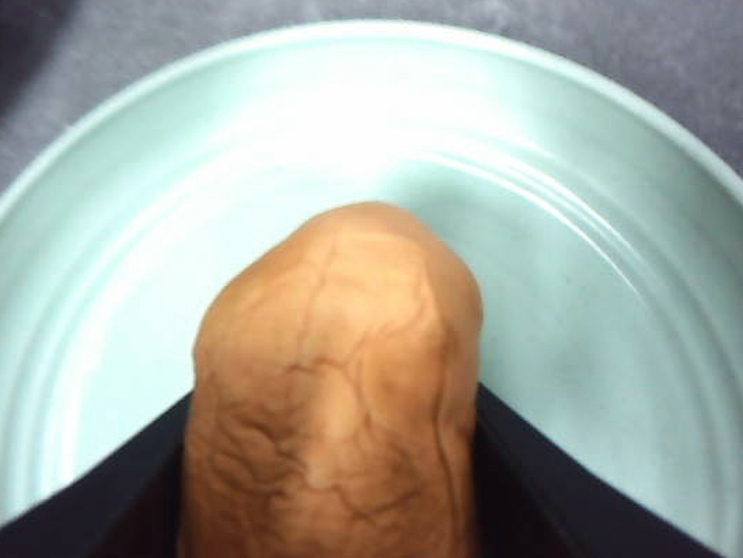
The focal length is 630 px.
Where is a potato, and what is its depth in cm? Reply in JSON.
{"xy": [327, 463], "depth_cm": 8.1}
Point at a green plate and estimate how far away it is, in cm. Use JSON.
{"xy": [614, 241], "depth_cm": 14.0}
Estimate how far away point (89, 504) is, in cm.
8.0
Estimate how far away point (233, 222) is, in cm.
16.2
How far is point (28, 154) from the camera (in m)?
0.185
